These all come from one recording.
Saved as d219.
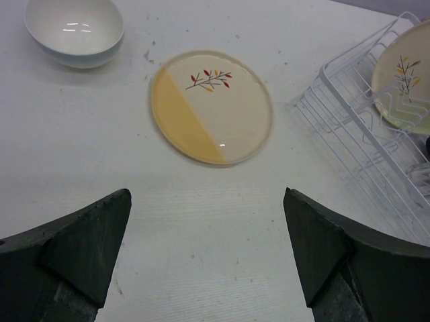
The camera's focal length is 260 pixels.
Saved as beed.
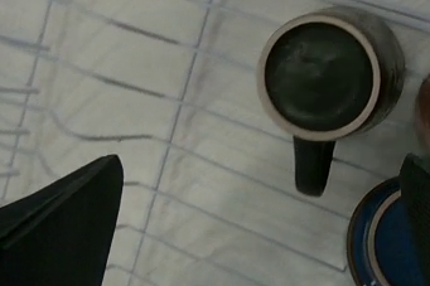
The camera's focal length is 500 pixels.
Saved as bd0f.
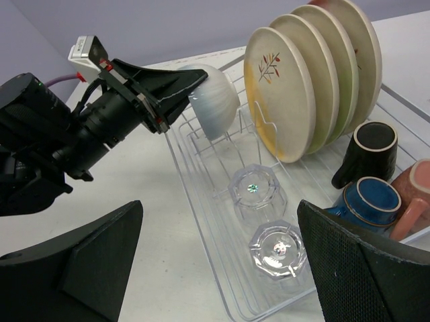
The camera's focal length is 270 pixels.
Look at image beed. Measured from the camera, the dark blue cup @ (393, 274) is 18.9 centimetres away.
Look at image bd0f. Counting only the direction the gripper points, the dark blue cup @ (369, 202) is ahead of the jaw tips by 7.5 centimetres.
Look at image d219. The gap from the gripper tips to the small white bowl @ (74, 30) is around 38.5 centimetres.
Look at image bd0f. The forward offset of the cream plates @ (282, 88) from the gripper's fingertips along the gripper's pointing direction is 24.8 centimetres.
